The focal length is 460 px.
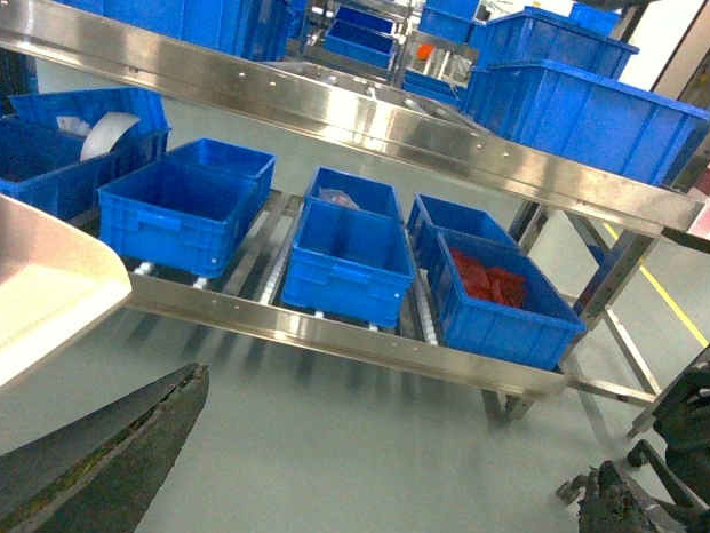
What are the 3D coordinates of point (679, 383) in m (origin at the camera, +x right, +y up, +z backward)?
(0.897, -0.324, -1.230)

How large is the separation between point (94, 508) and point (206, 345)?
1.463 m

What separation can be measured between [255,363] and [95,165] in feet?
2.441

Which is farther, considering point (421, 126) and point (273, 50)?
point (273, 50)

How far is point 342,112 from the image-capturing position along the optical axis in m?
0.884

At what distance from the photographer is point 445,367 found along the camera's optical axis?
1207 millimetres

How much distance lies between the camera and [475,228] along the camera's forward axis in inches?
76.91

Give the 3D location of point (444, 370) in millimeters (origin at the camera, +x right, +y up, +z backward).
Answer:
(238, -276, -1208)

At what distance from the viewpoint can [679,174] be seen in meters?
0.986

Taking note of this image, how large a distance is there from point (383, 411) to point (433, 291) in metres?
0.407

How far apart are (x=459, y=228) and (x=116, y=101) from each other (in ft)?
4.456

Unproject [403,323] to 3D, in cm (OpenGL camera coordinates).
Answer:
(13.5, -15.9, -127.7)

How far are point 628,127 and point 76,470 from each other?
41.26 inches

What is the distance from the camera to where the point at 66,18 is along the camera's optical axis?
81.7cm

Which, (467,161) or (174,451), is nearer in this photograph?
(174,451)

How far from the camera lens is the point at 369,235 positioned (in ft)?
5.069

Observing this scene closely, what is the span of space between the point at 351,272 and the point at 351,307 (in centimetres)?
10.2

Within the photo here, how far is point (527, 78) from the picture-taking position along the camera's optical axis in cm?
93.1

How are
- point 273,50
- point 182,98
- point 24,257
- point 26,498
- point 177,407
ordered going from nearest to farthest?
point 26,498
point 177,407
point 24,257
point 182,98
point 273,50

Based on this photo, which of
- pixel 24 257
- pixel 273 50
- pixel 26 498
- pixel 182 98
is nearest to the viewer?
pixel 26 498

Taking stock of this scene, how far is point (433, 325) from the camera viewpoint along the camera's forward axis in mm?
1311

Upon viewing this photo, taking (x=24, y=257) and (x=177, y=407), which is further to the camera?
(x=24, y=257)

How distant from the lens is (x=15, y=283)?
0.311m
